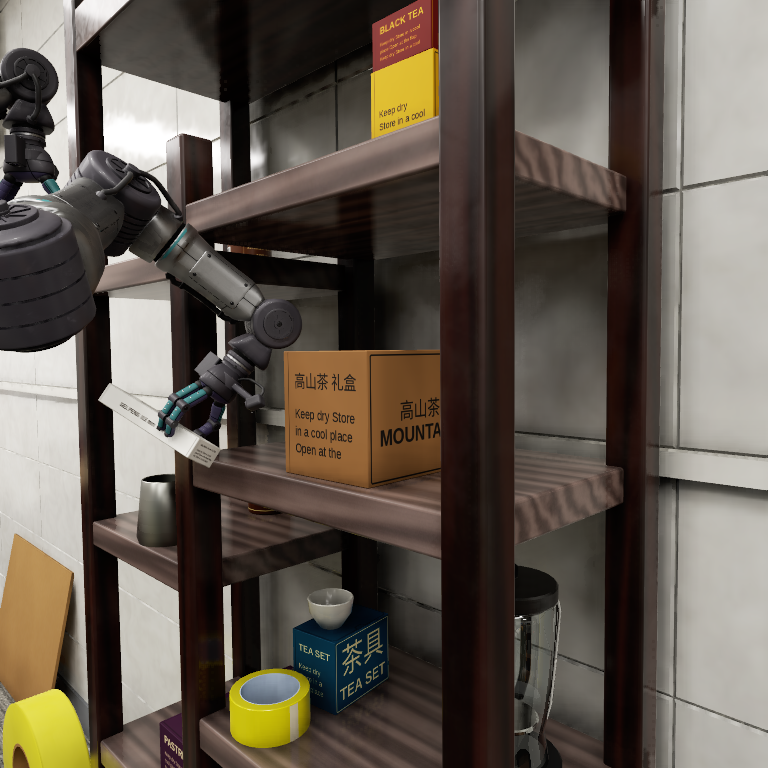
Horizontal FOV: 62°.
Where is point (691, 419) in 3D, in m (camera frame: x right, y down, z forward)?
(0.354, 0.041, 0.729)

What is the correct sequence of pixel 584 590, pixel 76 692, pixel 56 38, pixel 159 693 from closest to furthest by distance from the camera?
pixel 584 590
pixel 159 693
pixel 56 38
pixel 76 692

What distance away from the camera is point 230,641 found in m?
1.487

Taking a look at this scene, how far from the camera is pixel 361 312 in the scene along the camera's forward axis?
1.031 metres

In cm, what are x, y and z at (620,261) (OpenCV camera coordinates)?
(26.4, -13.7, 70.6)

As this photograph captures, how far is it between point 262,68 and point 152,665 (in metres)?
1.584

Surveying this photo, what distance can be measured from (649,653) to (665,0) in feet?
2.458

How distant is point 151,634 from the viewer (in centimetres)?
179.8

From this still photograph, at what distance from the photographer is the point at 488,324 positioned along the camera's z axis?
488 mm

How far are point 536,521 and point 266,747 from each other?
47.3cm

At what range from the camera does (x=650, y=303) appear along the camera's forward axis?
2.285 feet

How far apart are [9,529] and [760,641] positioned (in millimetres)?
2982

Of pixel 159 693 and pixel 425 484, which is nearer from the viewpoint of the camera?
pixel 425 484

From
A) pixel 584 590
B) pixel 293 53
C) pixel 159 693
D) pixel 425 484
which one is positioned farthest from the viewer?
pixel 159 693

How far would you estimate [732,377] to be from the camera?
69.6 cm

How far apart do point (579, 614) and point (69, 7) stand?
4.051ft

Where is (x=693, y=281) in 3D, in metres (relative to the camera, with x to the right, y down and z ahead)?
(0.352, -0.117, 0.720)

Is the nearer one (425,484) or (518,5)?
(425,484)

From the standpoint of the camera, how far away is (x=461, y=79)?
0.487 meters

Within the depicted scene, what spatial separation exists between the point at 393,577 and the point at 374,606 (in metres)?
0.057

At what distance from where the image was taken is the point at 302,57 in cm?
107.5

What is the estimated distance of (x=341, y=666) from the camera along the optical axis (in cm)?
85.8

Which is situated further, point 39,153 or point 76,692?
point 76,692
